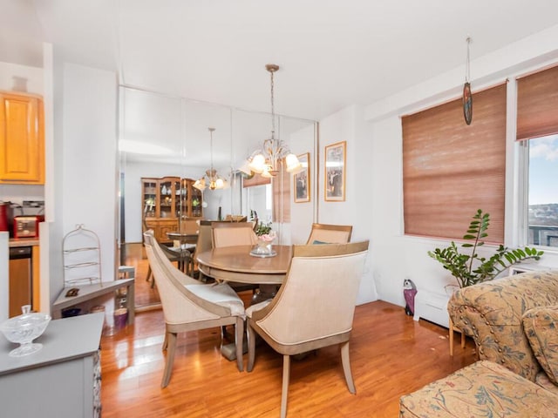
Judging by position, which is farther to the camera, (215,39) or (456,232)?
(456,232)

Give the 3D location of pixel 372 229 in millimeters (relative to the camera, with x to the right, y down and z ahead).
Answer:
(1266, 277, 3650)

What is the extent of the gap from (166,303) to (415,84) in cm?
318

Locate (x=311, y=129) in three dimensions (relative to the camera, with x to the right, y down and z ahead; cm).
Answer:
(51, -125, 423)

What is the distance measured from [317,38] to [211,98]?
1.65 metres

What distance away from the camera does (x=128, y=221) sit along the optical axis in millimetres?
3053

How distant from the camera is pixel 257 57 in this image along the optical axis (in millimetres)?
2396

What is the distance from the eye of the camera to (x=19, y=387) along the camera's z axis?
0.95 m

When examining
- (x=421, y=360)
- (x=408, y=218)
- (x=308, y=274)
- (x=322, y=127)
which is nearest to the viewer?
(x=308, y=274)

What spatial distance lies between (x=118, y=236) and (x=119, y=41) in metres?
1.84

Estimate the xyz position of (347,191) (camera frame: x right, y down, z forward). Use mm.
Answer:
(909, -237, 3590)

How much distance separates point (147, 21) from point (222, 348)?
2.55m

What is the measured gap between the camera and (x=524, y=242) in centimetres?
234

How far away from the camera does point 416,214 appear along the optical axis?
124 inches

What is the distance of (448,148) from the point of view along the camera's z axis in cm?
282

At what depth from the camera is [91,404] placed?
41.4 inches

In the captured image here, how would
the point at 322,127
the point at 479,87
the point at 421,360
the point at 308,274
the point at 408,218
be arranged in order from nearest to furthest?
the point at 308,274, the point at 421,360, the point at 479,87, the point at 408,218, the point at 322,127

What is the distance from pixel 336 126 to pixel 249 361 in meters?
3.12

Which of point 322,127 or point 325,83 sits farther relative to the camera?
point 322,127

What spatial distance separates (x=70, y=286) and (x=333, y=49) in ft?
10.4

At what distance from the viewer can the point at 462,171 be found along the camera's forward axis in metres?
2.70

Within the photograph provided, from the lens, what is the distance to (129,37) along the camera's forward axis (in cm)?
212

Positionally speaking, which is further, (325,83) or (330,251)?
(325,83)
